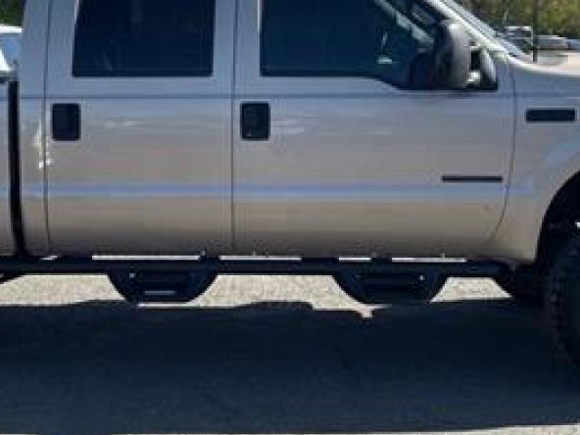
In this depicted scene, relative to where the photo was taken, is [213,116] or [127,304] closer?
[213,116]

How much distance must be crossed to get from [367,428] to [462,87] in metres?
1.63

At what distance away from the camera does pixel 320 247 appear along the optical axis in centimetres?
545

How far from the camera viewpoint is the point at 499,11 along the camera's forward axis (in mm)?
41268

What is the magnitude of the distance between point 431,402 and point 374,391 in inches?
11.6

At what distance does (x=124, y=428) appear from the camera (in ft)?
15.9

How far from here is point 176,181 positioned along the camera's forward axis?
5.27 m

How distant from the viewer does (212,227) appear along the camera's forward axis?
17.6 ft

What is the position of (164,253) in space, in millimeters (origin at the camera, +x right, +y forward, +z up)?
(-644, 5502, -182)

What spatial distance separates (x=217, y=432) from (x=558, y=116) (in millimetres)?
2185

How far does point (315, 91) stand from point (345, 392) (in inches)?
58.8

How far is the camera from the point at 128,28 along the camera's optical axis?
209 inches

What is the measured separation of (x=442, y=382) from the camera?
5660 millimetres

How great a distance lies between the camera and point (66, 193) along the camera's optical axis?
5269 mm

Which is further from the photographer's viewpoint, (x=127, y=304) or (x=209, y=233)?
(x=127, y=304)

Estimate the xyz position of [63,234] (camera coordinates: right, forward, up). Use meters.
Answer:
(-1.14, 5.39, -0.09)

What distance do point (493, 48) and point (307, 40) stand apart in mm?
911

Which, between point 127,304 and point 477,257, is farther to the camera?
point 127,304

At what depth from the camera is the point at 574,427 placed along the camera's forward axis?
5038 millimetres

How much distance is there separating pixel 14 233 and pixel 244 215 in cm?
117

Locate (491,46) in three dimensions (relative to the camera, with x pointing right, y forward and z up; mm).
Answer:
(979, 5414, 839)
